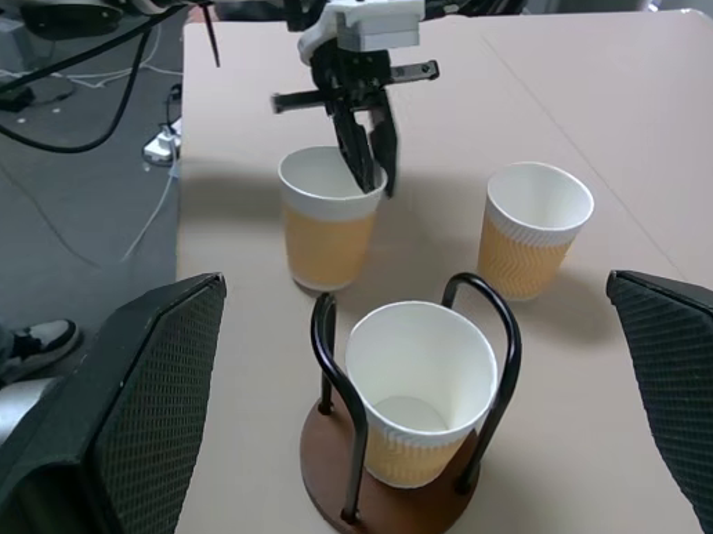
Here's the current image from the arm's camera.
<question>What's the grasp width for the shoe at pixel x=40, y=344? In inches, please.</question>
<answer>3.6 in</answer>
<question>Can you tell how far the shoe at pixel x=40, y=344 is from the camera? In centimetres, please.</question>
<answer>115.9 cm</answer>
